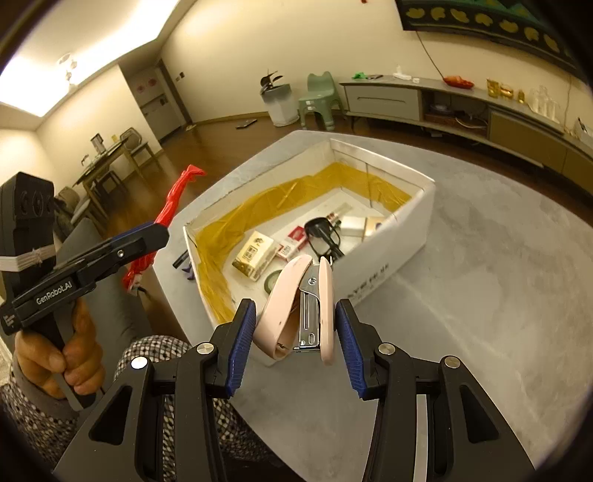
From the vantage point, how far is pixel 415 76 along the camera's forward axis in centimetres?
116.9

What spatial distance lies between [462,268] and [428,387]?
28.9cm

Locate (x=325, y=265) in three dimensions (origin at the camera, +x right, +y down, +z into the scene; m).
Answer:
(0.015, 0.010, 0.118)

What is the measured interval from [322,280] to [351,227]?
0.896 feet

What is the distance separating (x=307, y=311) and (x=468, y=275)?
0.940 feet

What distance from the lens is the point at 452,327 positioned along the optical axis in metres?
0.227

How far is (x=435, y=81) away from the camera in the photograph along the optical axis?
111.3 cm

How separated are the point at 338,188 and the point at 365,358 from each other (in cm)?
42.5

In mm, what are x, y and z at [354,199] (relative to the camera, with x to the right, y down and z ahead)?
(114, -92, 437)

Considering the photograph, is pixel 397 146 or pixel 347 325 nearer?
pixel 347 325

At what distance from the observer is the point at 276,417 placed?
206 mm

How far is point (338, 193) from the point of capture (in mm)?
458

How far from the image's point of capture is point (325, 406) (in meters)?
0.206

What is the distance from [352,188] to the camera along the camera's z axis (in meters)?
0.433

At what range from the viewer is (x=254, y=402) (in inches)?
8.71

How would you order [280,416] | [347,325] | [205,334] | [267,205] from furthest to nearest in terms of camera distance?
[267,205] → [205,334] → [280,416] → [347,325]

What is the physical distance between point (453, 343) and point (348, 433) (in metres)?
0.164

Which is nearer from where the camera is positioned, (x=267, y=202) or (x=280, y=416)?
(x=280, y=416)

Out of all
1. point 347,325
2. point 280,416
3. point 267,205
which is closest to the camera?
point 347,325

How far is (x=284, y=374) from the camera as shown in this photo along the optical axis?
0.791ft

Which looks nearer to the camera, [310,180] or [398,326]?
[398,326]

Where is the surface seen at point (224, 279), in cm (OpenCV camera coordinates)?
(-12.5, 5.8, 37.9)

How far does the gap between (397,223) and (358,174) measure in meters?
0.186
